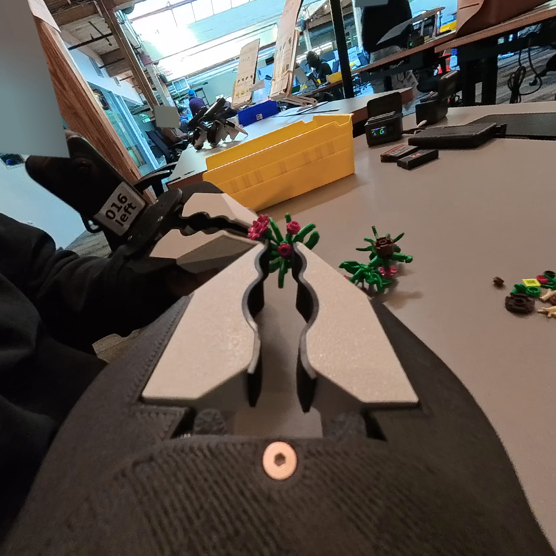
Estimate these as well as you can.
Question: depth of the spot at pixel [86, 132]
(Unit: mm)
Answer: Somewhere near 1549 mm.

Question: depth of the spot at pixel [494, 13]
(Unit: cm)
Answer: Depth: 154.1 cm.

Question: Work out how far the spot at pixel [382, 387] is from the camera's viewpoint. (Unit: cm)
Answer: Close to 6.7 cm.

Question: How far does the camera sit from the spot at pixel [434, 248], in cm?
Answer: About 27.4 cm from the camera.

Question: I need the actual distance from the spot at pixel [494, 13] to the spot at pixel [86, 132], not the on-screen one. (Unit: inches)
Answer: That's roughly 96.0 in.

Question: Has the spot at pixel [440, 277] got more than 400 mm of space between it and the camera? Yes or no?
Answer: no

